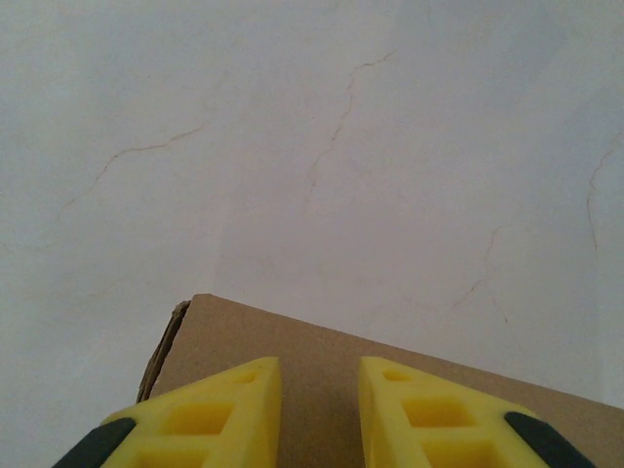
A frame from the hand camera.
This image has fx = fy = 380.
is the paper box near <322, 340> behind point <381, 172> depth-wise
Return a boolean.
False

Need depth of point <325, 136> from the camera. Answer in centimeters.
34.5 centimeters.

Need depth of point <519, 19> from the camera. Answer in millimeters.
482 millimeters.

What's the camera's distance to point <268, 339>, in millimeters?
104 millimeters.

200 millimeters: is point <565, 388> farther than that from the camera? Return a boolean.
True

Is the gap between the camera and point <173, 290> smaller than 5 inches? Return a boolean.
False

